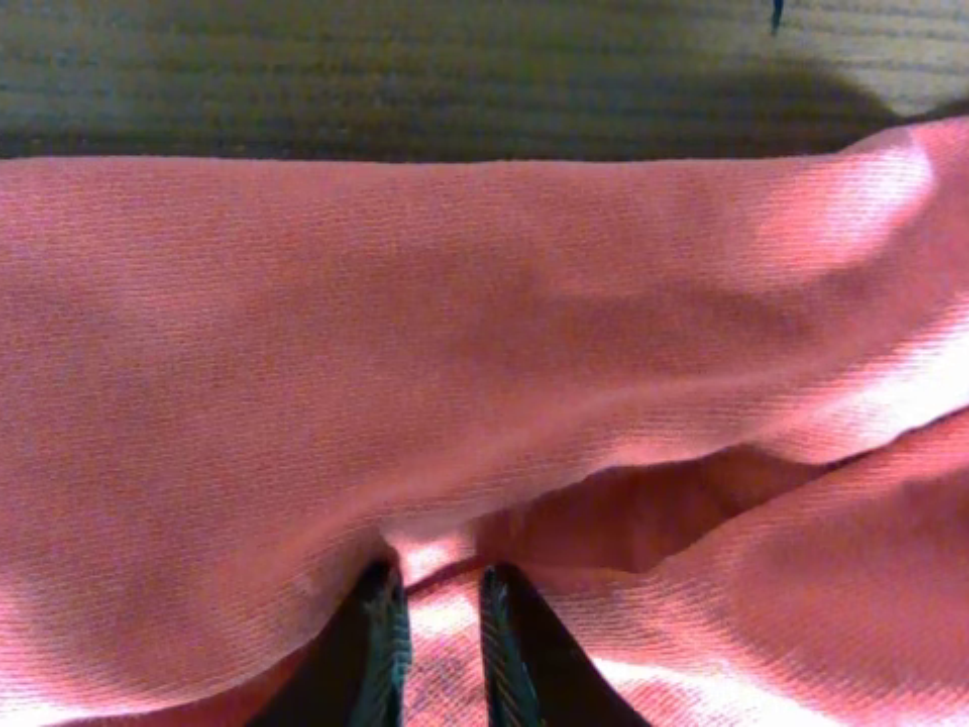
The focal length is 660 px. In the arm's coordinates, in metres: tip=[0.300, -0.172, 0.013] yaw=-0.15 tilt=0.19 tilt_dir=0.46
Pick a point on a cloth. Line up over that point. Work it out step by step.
Cloth: pixel (186, 376)
Going straight down, the gripper lands at: (433, 577)
Gap right in the picture ≈ -0.033 m
Gap up in the picture ≈ 0.032 m
Picture right, in the arm's axes = (cos(yaw), sin(yaw)) = (cos(-0.15), sin(-0.15)) = (0.989, -0.149)
Picture up, in the arm's axes = (-sin(yaw), cos(yaw)) = (0.149, 0.989)
Move = gap right × picture right + gap up × picture up = -0.033 × (0.989, -0.149) + 0.032 × (0.149, 0.989) = (-0.028, 0.037) m
New position = tip + move = (0.300, -0.172) + (-0.028, 0.037) = (0.272, -0.135) m
Length of the move = √((-0.028)² + 0.037²) = 0.046 m
Lined up before moving (within 0.02 m)? 0.046 ≥ 0.02, so no
